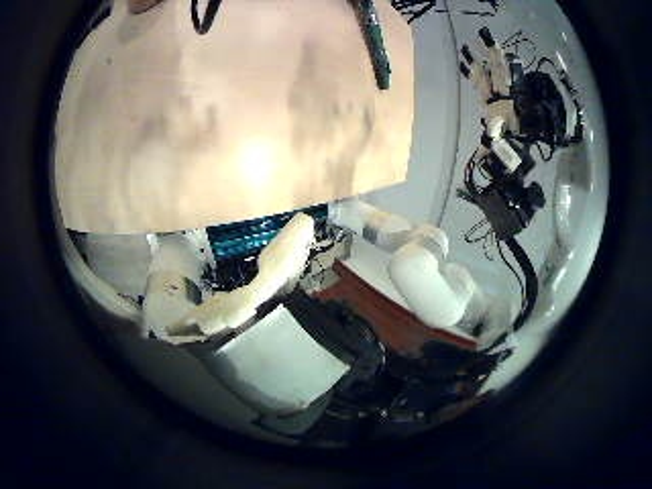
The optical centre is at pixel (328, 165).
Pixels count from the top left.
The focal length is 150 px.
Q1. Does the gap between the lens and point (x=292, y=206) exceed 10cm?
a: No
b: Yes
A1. b: Yes

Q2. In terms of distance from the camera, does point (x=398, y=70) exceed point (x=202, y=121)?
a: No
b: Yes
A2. b: Yes

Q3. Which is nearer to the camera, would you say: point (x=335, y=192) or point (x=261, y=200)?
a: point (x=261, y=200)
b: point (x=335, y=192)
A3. a: point (x=261, y=200)

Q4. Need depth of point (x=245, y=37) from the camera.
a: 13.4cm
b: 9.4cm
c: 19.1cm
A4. c: 19.1cm

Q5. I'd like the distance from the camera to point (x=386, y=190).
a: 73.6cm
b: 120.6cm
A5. b: 120.6cm

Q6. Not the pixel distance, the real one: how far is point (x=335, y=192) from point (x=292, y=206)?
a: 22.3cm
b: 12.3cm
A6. b: 12.3cm

